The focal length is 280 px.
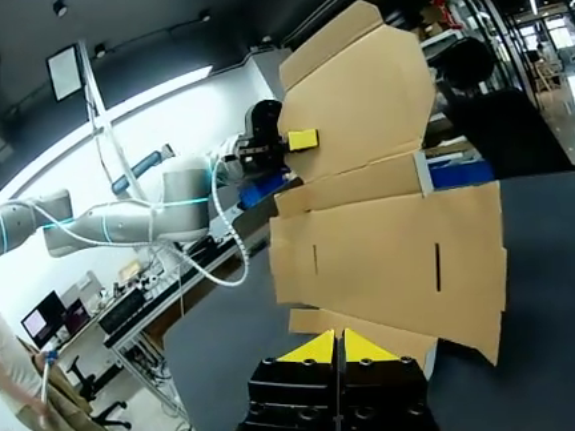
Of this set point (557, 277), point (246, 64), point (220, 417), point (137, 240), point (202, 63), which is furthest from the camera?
point (246, 64)

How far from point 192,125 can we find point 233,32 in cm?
158.0

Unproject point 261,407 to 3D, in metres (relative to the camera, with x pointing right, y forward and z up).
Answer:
(-0.010, 0.069, -0.056)

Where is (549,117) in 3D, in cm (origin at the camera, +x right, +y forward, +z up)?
(361.2, 251.1, 154.3)

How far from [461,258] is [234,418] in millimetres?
328

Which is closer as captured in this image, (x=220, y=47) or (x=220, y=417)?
(x=220, y=417)

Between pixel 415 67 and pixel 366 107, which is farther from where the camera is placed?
pixel 366 107

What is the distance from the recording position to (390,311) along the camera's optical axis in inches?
10.26

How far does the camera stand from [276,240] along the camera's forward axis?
1.465ft

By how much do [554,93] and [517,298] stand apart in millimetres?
6143

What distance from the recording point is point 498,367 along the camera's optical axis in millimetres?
167

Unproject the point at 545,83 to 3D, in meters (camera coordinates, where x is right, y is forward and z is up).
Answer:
(4.796, 3.257, 2.810)

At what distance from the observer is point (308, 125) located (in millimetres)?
359

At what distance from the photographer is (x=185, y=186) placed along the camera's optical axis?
1.653 ft

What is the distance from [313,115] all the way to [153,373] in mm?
2555

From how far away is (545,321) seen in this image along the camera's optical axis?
16.7 centimetres

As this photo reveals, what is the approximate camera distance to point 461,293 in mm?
183

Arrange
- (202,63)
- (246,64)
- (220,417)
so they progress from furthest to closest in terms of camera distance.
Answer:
(246,64) → (202,63) → (220,417)

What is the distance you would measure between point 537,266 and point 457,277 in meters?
0.16

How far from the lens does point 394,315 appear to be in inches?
10.07

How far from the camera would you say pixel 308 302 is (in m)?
0.39

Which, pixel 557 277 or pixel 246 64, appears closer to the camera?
pixel 557 277

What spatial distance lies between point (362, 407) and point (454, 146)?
2816 millimetres
